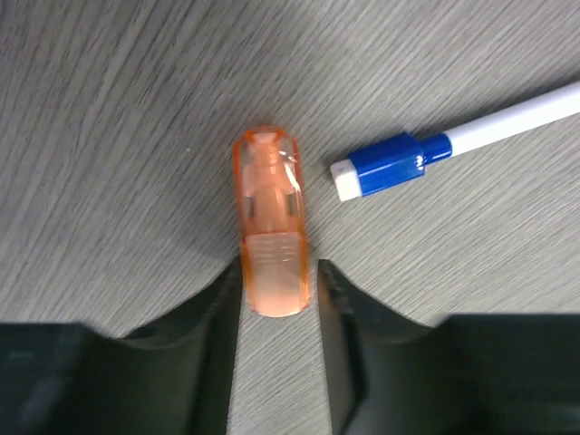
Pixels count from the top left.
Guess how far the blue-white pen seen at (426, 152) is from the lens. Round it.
about 12 centimetres
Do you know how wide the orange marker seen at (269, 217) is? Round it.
about 2 centimetres
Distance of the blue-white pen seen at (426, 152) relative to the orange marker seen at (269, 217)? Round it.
about 6 centimetres
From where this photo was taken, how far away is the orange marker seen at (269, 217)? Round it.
about 12 centimetres
